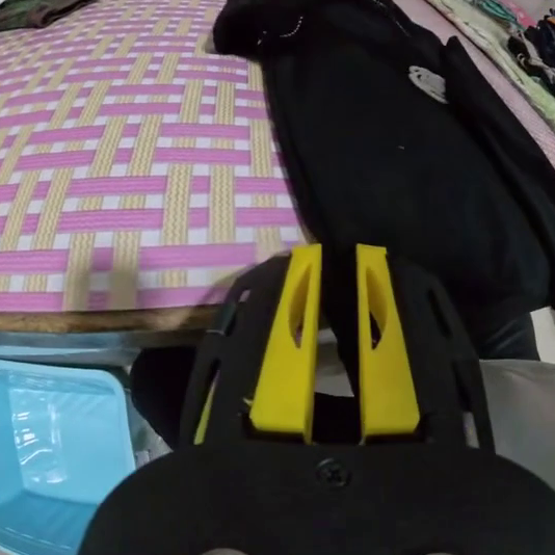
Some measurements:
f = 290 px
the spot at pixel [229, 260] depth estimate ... 16.2 cm
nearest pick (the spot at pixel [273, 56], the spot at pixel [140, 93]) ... the spot at pixel [140, 93]
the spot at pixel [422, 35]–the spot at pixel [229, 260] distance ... 51.2 cm
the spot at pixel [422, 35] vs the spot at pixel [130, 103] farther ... the spot at pixel [422, 35]
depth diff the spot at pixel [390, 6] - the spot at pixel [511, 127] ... 8.7 cm
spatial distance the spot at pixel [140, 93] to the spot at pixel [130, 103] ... 1.4 cm
